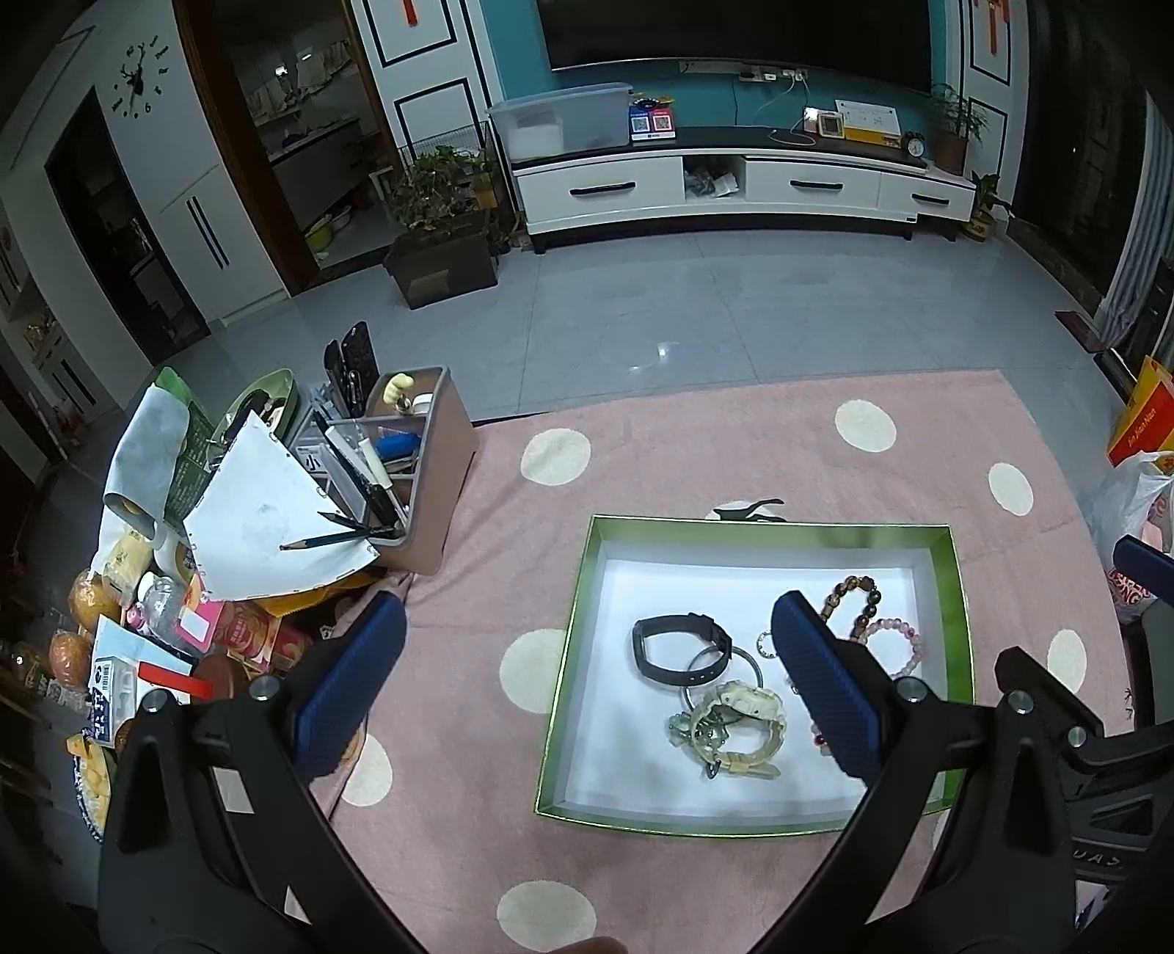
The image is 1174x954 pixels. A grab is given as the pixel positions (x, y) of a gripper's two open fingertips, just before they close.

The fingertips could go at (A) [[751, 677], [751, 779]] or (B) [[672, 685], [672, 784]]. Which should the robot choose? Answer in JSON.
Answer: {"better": "A", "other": "slips"}

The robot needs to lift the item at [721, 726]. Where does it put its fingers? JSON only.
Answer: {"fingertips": [[731, 677], [737, 779]]}

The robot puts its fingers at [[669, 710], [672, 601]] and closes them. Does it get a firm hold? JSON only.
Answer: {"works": true}

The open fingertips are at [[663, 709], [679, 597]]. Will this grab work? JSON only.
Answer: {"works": true}

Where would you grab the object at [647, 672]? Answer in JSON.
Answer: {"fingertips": [[627, 665], [733, 639]]}

